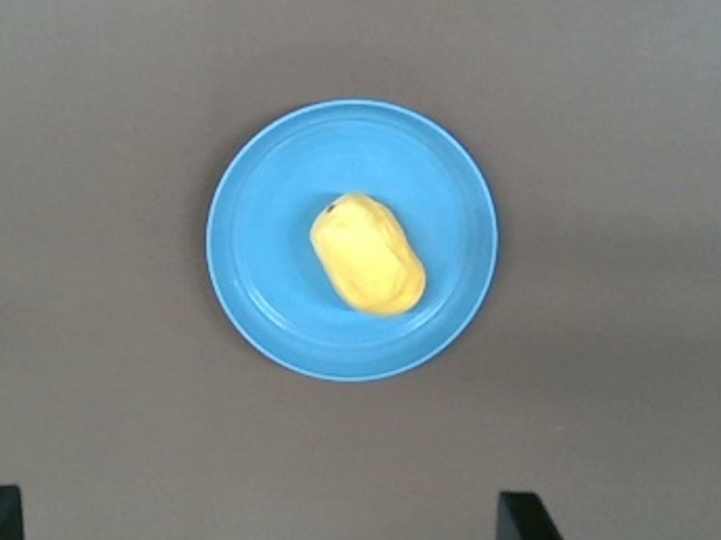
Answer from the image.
How far must the end effector move forward until its tips are level with the potato?
357 mm
Tell me the distance from the viewpoint to the plate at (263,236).
565 mm
Left or right: where is the potato relative to the jaws?
Right
